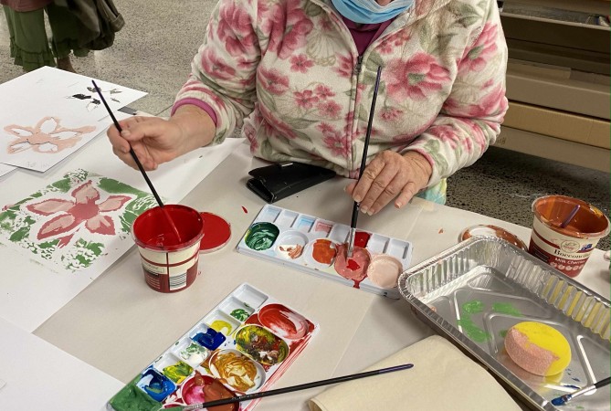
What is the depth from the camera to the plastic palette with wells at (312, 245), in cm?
80.8
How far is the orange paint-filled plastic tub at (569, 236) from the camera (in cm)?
77.8
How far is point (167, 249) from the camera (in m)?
0.721
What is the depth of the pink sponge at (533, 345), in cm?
65.0
